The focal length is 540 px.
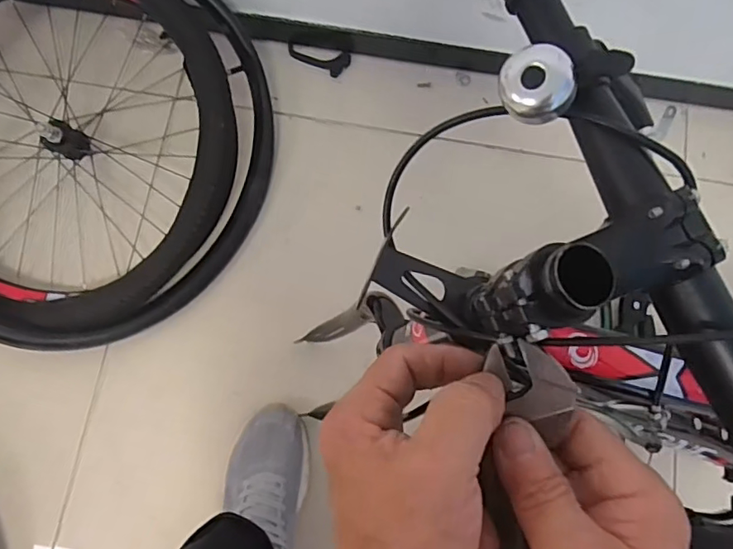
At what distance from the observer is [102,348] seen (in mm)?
783

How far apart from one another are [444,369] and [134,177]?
0.703 meters

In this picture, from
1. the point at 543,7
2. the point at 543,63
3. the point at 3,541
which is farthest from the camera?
the point at 3,541

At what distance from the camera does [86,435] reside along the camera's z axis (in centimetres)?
76.2

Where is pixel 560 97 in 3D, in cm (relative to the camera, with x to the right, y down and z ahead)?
(8.7, -7.9, 24.2)

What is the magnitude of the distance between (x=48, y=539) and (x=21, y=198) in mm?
466

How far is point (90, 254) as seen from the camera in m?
0.788

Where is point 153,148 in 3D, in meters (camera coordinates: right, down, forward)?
(-0.329, -0.195, 0.837)

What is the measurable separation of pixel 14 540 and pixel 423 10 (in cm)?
91.3

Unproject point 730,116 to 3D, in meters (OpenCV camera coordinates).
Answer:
(0.556, -0.242, 0.823)

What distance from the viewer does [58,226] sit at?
79.6 cm

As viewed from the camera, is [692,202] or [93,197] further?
[93,197]

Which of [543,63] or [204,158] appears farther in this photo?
[204,158]

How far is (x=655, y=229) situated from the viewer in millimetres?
241

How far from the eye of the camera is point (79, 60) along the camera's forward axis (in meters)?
0.786

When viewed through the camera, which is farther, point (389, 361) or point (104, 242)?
point (104, 242)

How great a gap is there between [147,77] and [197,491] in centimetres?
61.1

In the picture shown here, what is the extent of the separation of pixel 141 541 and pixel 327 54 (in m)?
0.761

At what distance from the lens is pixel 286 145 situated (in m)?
0.828

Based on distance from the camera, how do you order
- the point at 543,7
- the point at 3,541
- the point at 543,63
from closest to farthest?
the point at 543,63
the point at 543,7
the point at 3,541

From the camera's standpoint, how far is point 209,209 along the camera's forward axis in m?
0.744

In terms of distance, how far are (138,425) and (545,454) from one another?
0.679m

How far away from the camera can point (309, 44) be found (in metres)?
0.860
